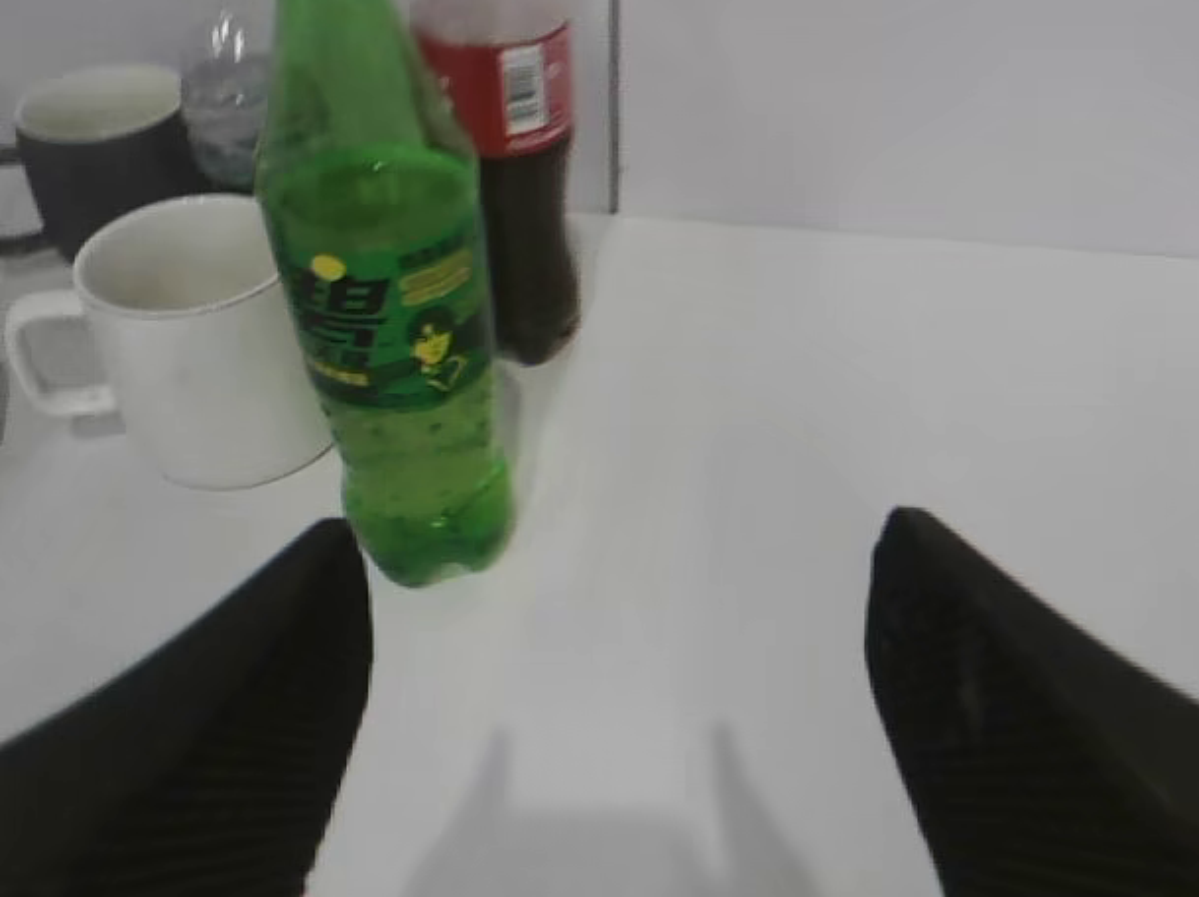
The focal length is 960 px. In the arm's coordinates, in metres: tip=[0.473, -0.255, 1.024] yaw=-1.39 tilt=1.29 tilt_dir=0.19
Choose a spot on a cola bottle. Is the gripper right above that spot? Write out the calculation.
Cola bottle: at (487, 22)
Where the gripper would land: below the picture
Offset right in the picture: about -0.046 m
Offset up in the picture: about 0.278 m
Picture right, in the arm's axes = (cos(yaw), sin(yaw)) = (cos(-1.39), sin(-1.39)) = (0.180, -0.984)
Picture up, in the arm's axes = (-sin(yaw), cos(yaw)) = (0.984, 0.180)
Move = offset right * picture right + offset up * picture up = -0.046 * (0.180, -0.984) + 0.278 * (0.984, 0.180) = (0.265, 0.095) m
Target = tip + move = (0.473, -0.255) + (0.265, 0.095) = (0.738, -0.160) m
Length of the move = sqrt(0.265^2 + 0.095^2) = 0.282 m
Lined up (within 0.02 m)? 0.282 >= 0.02, so no
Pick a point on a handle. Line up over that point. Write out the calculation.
Handle: at (50, 305)
Where the gripper would land: below the picture
Offset right in the picture: about -0.204 m
Offset up in the picture: about 0.213 m
Picture right, in the arm's axes = (cos(yaw), sin(yaw)) = (cos(-1.39), sin(-1.39)) = (0.180, -0.984)
Picture up, in the arm's axes = (-sin(yaw), cos(yaw)) = (0.984, 0.180)
Move = offset right * picture right + offset up * picture up = -0.204 * (0.180, -0.984) + 0.213 * (0.984, 0.180) = (0.173, 0.239) m
Target = tip + move = (0.473, -0.255) + (0.173, 0.239) = (0.646, -0.016) m
Length of the move = sqrt(0.173^2 + 0.239^2) = 0.295 m
Lined up before the move (within 0.02 m)? 0.295 >= 0.02, so no
